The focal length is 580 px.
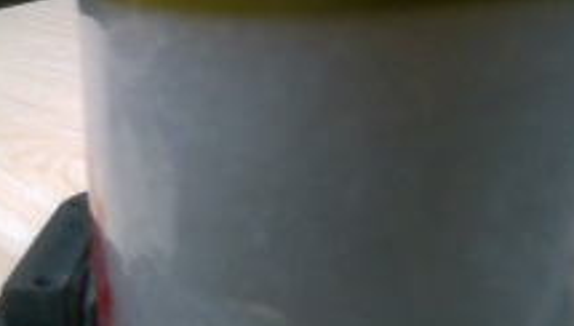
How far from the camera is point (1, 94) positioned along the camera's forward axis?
39.3 centimetres

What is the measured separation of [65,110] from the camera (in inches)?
14.55

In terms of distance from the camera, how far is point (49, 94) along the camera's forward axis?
15.55 inches

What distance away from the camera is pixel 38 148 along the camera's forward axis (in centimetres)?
32.0

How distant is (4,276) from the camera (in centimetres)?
21.5

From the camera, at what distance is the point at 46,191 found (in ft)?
0.906
